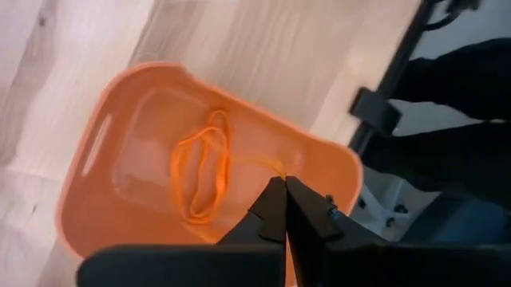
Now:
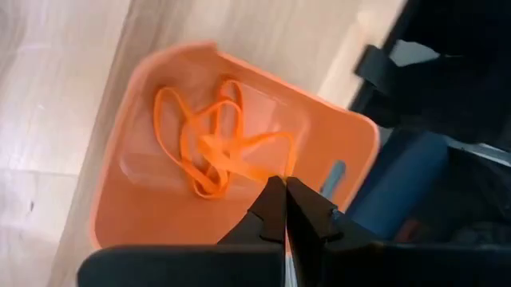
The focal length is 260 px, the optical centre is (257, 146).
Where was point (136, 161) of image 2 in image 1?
[128, 178]
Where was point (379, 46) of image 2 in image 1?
[374, 89]
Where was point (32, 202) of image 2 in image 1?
[35, 205]
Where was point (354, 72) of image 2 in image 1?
[349, 112]
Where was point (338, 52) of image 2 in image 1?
[329, 92]
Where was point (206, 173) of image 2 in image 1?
[193, 198]
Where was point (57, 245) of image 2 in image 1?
[49, 252]
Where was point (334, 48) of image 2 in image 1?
[325, 89]
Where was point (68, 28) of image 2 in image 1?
[86, 63]
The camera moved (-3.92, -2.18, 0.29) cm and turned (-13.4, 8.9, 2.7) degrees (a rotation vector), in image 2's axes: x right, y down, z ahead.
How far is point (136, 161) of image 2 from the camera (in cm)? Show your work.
Match in image 1: (128, 178)
Lens distortion: small
With the camera's turn undone = (128, 178) rotated by (13.4, -8.9, -2.7) degrees = (74, 125)
Parallax in x = 74 - 136 = -62 px
Pixels from centre = 74 - 257 = -183 px
Depth = (focal length * move right - pixels from centre * move ahead) / parallax = (260 * (-3.92) - (-183) * 0.29) / (-62) = (-1019.2 - (-53.07)) / (-62) = -966.13 / (-62) = 15.6 cm
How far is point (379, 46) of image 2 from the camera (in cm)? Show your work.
Match in image 1: (374, 89)
Lens distortion: small
With the camera's turn undone = (374, 89) rotated by (13.4, -8.9, -2.7) degrees = (331, 21)
Parallax in x = 331 - 379 = -48 px
Pixels from centre = 331 - 257 = 74 px
Depth = (focal length * move right - pixels from centre * move ahead) / parallax = (260 * (-3.92) - 74 * 0.29) / (-48) = (-1019.2 - 21.46) / (-48) = -1040.66 / (-48) = 21.7 cm
